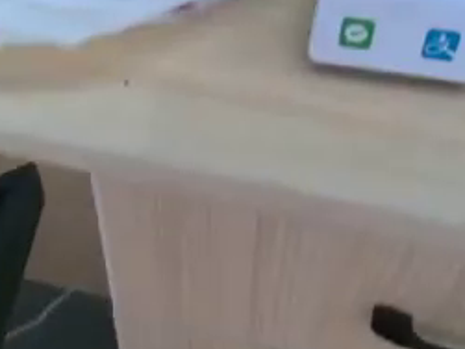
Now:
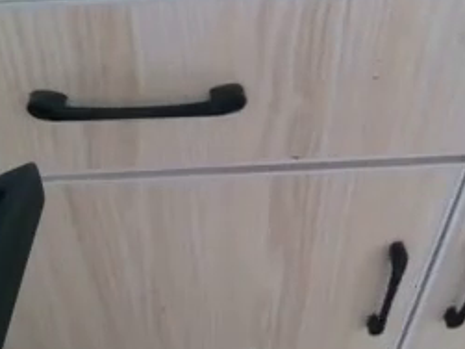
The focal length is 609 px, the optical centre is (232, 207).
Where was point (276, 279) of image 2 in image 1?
out of view
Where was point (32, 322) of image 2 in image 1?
out of view
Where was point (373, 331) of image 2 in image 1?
out of view
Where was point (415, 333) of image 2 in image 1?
out of view
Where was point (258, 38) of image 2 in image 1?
out of view
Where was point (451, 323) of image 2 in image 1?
out of view
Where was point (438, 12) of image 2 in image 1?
out of view
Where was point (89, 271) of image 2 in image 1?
out of view
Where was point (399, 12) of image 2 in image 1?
out of view
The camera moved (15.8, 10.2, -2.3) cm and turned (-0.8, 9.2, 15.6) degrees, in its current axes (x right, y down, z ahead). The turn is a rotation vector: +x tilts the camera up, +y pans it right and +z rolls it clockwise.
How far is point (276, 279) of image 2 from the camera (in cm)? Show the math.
In image 1: out of view, so can't triangulate
Depth by eye ~ 56.9 cm
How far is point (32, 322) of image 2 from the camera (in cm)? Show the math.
In image 1: out of view, so can't triangulate
Depth by eye ~ 60.2 cm
